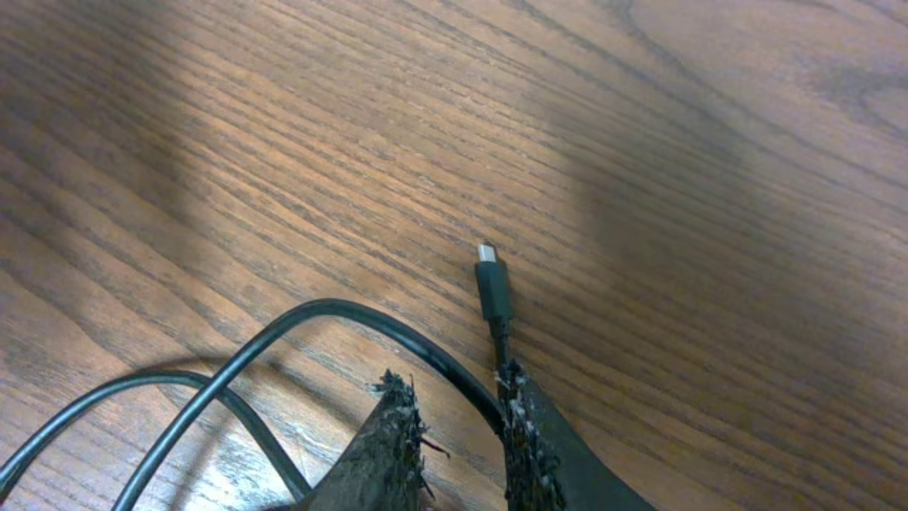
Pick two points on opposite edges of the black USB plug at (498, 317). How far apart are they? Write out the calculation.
True span ≈ 4.4 cm
Edge pixels: (486, 243), (506, 363)
Apparent span = √((506 − 486)² + (363 − 243)²) = 122 px
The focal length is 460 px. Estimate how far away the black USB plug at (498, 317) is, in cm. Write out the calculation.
Depth = focal length × true span ÷ apparent span = 460 × 4.4 ÷ 122 = 16.6 cm
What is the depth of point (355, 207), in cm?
17.5
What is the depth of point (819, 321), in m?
0.17
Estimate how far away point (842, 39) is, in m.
0.21
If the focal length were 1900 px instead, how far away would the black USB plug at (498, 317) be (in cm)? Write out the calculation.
Depth = focal length × true span ÷ apparent span = 1900 × 4.4 ÷ 122 = 68.5 cm
